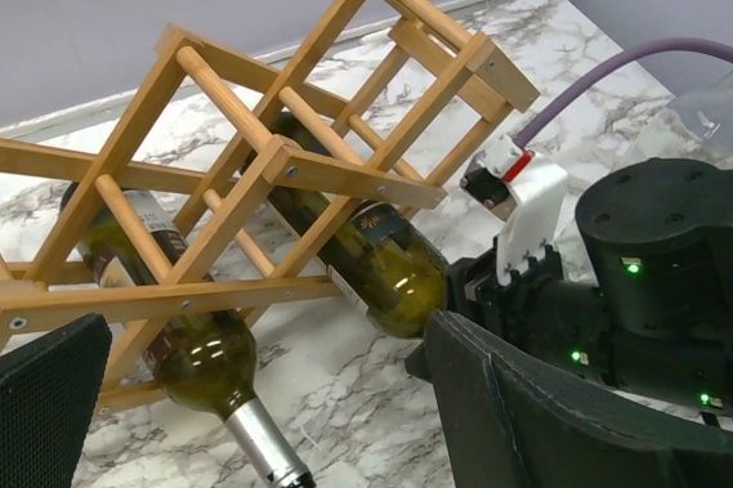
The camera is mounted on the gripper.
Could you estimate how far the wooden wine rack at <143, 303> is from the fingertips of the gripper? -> About 17.0 centimetres.
